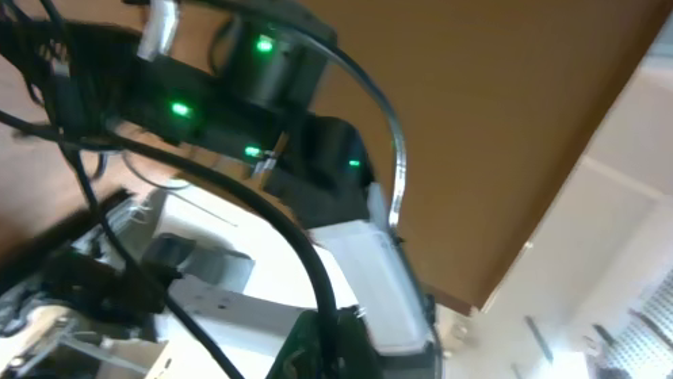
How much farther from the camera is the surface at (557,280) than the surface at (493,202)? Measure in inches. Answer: Approximately 71.2 in.
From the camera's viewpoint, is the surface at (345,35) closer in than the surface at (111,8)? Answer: no
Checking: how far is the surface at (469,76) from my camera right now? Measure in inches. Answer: Somewhere near 36.6 in.
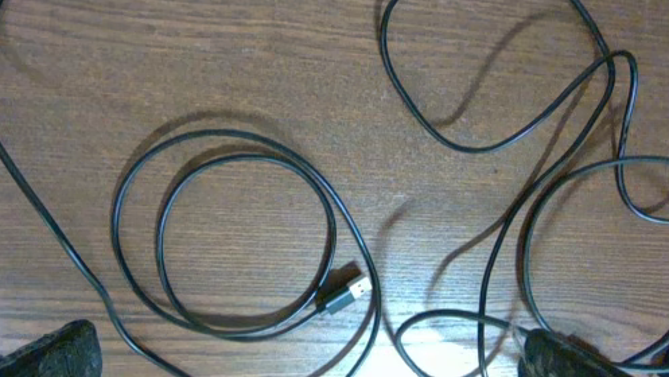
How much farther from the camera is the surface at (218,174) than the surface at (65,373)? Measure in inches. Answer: Approximately 6.2 in.
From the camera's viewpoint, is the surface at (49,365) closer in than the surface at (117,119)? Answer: yes
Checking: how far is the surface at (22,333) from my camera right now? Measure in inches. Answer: Somewhere near 8.9 in.
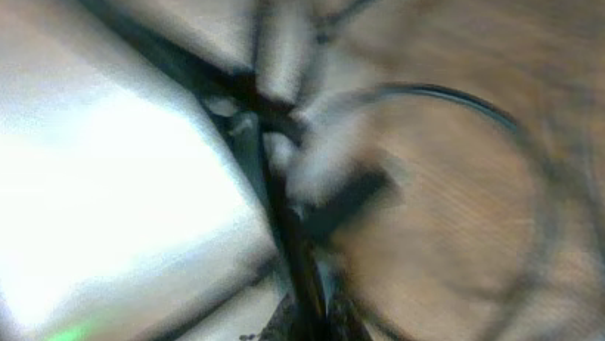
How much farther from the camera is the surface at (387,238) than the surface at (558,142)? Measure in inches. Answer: Approximately 1.5 in.
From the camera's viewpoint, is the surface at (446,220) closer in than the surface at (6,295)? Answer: yes
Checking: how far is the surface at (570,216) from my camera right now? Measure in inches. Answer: Somewhere near 5.5 in.
